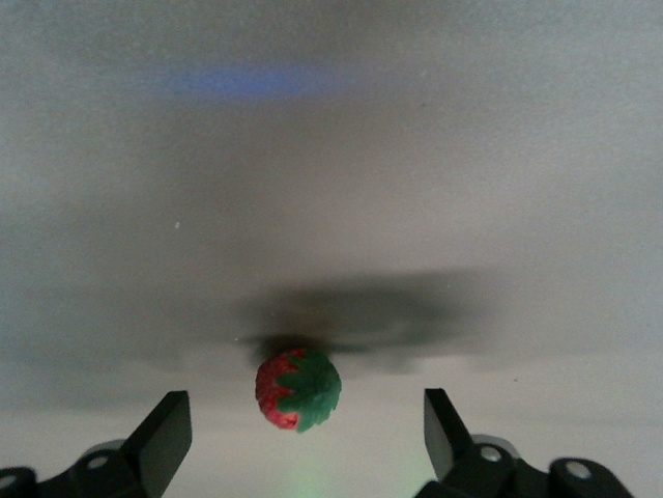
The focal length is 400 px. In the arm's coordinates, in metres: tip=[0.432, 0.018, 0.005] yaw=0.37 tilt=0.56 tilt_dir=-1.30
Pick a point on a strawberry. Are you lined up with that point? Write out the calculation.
Strawberry: at (297, 383)
Going straight down, the gripper lands at: (307, 396)
Offset right in the image ≈ -0.003 m
Offset up in the image ≈ 0.017 m
Image right, in the arm's axes = (cos(yaw), sin(yaw)) = (cos(0.37), sin(0.37)) = (0.932, 0.362)
Image up, in the arm's axes = (-sin(yaw), cos(yaw)) = (-0.362, 0.932)
Move = offset right · image right + offset up · image up = -0.003 · (0.932, 0.362) + 0.017 · (-0.362, 0.932) = (-0.009, 0.015) m
New position = tip + move = (0.432, 0.018) + (-0.009, 0.015) = (0.423, 0.033) m
Distance to move = √((-0.009)² + 0.015²) = 0.017 m
Lined up (within 0.02 m)? 0.017 < 0.02, so yes
